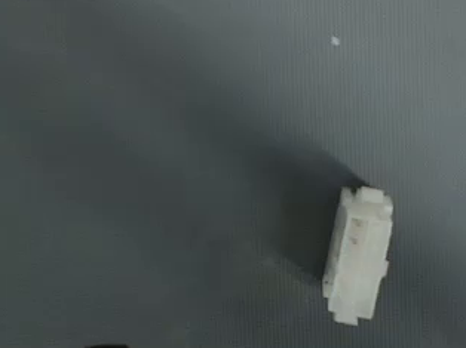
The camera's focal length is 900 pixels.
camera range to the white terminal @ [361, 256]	8 in
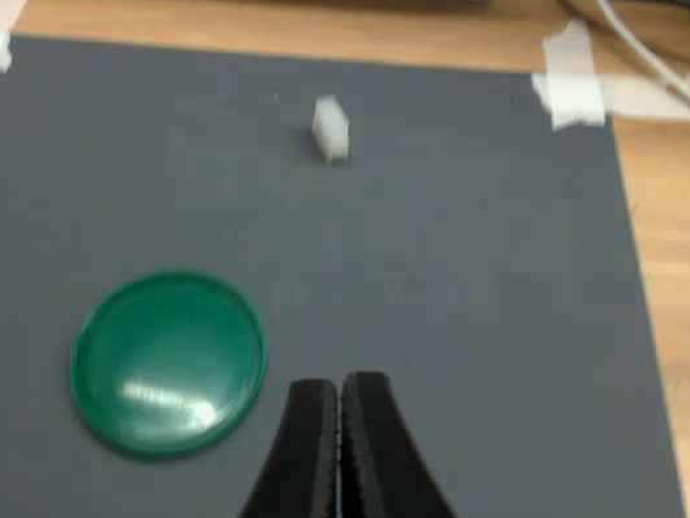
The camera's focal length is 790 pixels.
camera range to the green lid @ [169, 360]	14 in
